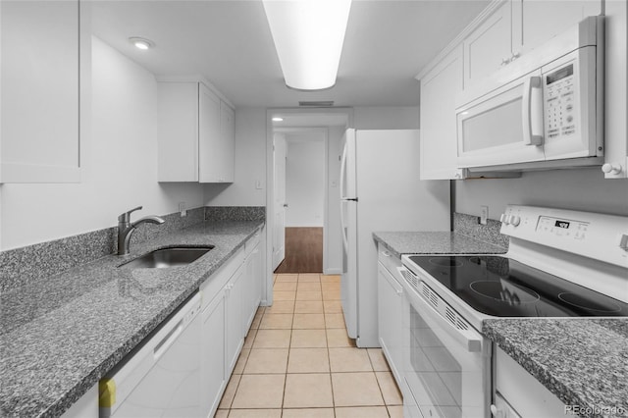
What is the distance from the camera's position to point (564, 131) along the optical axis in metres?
1.01

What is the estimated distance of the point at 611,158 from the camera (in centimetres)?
92

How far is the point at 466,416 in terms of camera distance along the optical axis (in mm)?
1009

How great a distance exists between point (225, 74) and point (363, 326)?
226 cm

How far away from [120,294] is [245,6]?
1397 mm

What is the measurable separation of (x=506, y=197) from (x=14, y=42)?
2234 millimetres

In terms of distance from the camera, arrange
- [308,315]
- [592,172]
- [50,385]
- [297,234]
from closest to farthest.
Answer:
[50,385]
[592,172]
[308,315]
[297,234]

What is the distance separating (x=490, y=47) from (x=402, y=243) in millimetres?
1171

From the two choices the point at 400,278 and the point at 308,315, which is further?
the point at 308,315

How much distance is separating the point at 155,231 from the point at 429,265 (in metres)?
1.96

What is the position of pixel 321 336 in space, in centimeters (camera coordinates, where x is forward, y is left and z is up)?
(271, -6, -109)

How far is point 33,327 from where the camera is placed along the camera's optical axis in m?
0.87

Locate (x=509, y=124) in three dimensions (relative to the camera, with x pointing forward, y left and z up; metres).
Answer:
(1.27, -0.79, 0.34)

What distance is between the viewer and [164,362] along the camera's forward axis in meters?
1.05

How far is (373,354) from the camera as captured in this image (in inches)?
95.4

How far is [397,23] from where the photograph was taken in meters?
1.70

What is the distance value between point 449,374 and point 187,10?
1970 millimetres

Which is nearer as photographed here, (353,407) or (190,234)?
(353,407)

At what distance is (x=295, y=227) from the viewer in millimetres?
8711

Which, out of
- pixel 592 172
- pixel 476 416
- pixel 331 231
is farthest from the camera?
pixel 331 231

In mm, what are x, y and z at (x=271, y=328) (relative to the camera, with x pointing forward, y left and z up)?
(2869, 388, -1084)

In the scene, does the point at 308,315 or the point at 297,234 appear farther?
the point at 297,234

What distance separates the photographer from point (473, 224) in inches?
88.8
